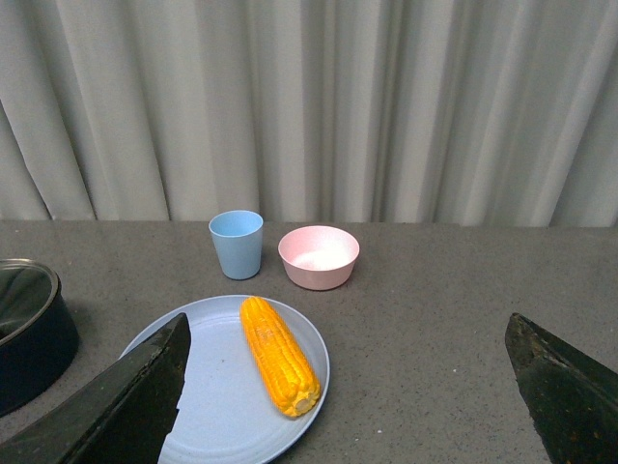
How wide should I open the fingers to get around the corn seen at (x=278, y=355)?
4.7 centimetres

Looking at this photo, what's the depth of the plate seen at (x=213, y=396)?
39.7 centimetres

